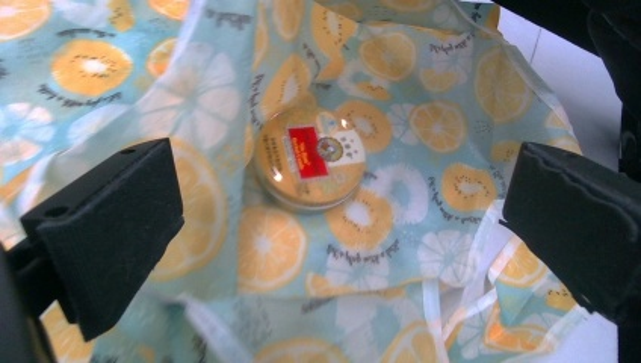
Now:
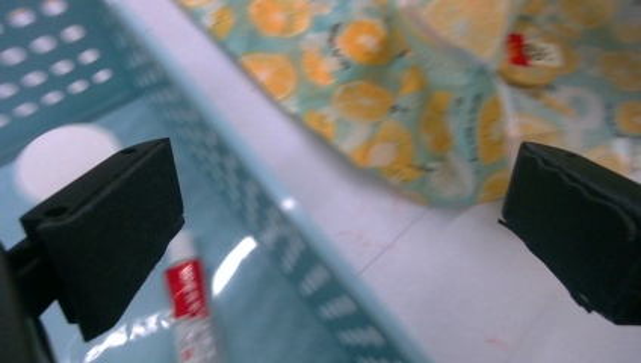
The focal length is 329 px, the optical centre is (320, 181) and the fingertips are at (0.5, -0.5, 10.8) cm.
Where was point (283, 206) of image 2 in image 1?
out of view
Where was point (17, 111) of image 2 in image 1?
out of view
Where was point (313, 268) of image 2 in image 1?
out of view
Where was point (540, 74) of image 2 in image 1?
[340, 183]
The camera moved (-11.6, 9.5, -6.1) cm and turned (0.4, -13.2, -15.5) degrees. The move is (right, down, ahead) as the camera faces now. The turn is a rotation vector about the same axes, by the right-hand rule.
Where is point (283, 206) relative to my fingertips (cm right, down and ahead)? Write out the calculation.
In image 1: out of view, so can't triangulate
Estimated depth ≈ 12.1 cm
Right of the camera = (x - centre x) · depth / focal length = (283 - 320) · 12.1 / 329 = -1.4 cm
Down from the camera = (y - centre y) · depth / focal length = (206 - 181) · 12.1 / 329 = 0.9 cm
Offset = (right, down, depth) - fingertips = (-1.4, 0.9, 12.1) - (0.5, -0.5, 10.8) = (-1.9, 1.4, 1.3) cm
Would closing now pinch that exact spot? maybe
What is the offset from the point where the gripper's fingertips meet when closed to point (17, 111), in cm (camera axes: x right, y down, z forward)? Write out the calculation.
In image 1: out of view, so can't triangulate
Estimated depth ≈ 18.5 cm
Right of the camera ≈ -17.2 cm
Down from the camera ≈ -4.0 cm
Offset = (right, down, depth) - fingertips = (-17.2, -4.0, 18.5) - (0.5, -0.5, 10.8) = (-17.7, -3.5, 7.7) cm
Would closing now pinch that exact spot? no
